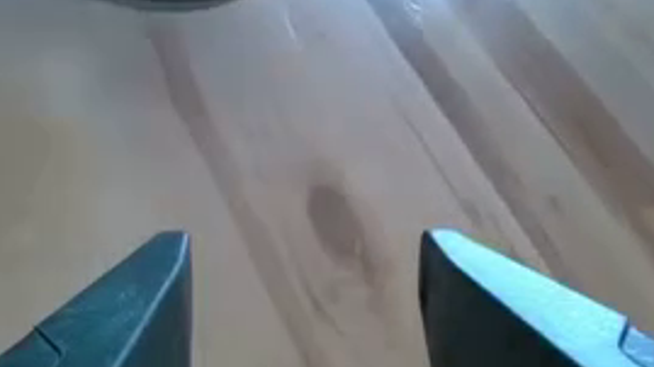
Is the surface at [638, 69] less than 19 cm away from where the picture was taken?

No

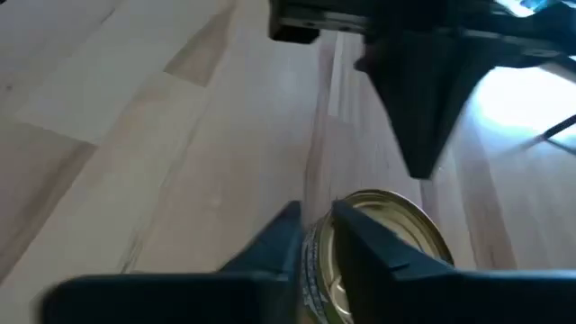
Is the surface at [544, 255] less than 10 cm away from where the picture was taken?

No

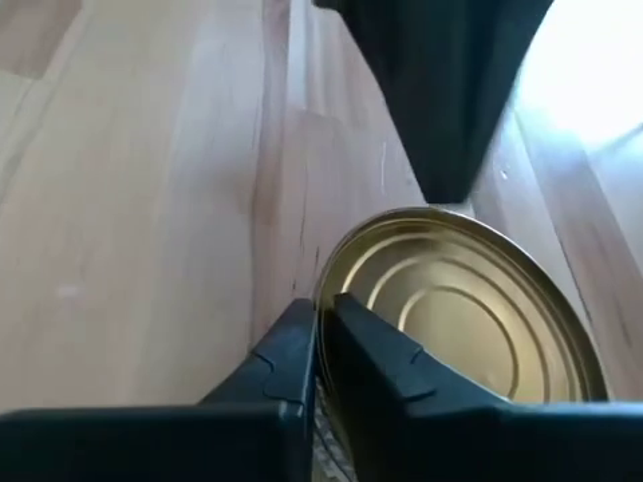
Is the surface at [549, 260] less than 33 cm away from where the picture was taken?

Yes

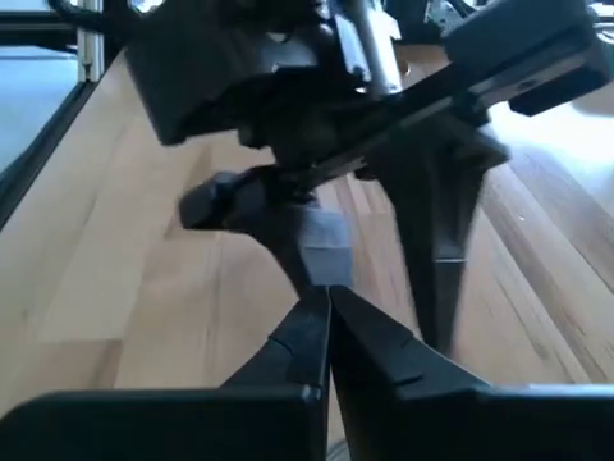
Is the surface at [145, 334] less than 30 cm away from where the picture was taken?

Yes

